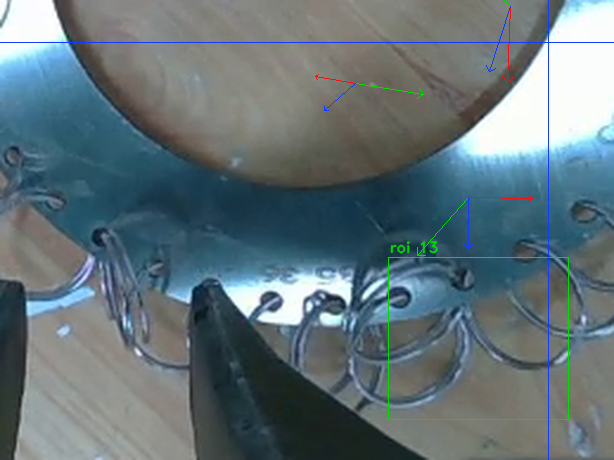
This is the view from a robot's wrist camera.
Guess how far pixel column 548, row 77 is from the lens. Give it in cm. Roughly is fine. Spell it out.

Fifteen centimetres

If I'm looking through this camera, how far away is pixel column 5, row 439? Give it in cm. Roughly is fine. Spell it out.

Thirteen centimetres

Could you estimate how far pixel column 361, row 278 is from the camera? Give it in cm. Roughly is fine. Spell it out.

Seventeen centimetres

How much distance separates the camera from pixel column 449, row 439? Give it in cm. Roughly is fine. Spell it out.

Nineteen centimetres

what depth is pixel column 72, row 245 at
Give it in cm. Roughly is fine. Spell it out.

Eighteen centimetres

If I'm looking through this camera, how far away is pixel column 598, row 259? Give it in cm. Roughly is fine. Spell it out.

Seventeen centimetres

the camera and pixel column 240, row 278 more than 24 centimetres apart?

No

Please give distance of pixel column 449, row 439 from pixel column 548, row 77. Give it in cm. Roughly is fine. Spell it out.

Seven centimetres

